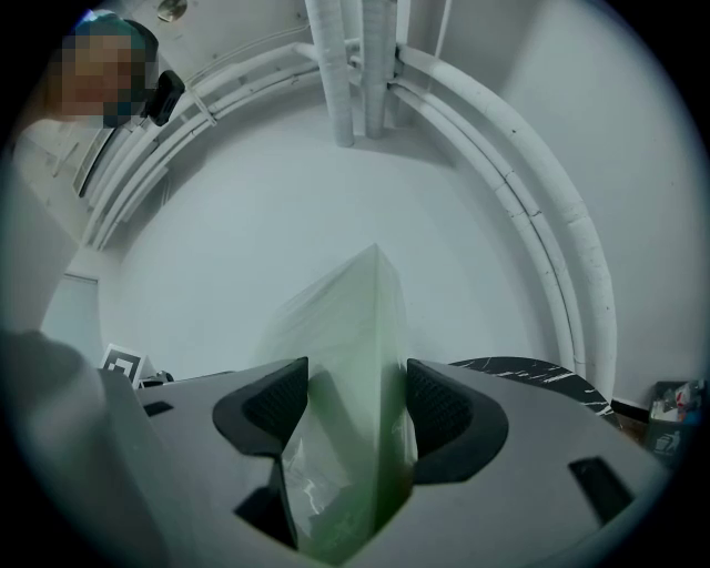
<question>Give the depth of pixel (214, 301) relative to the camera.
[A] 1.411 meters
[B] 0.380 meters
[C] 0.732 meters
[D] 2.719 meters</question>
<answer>C</answer>
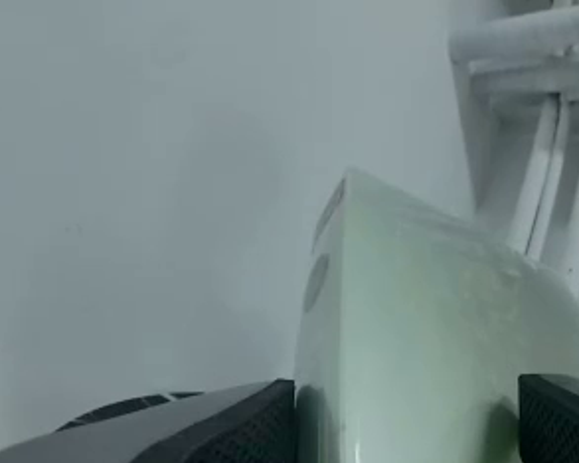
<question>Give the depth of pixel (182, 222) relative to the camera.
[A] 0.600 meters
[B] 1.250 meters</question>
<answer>A</answer>
